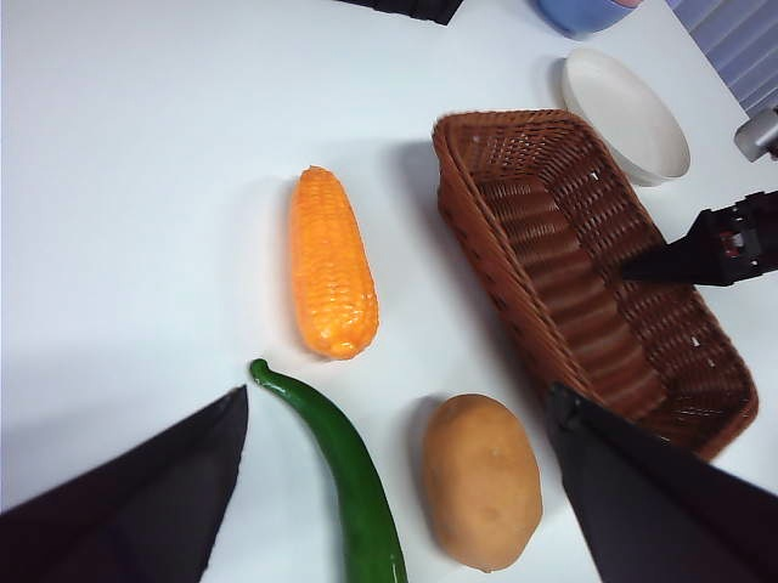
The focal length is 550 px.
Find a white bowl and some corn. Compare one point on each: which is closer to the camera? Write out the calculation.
White bowl: at (626, 115), depth ≈ 71.2 cm
Corn: at (331, 261), depth ≈ 32.5 cm
Depths: 32.5 < 71.2
Closer: corn
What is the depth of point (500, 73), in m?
0.613
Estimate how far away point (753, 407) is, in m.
0.384
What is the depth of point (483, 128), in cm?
42.7
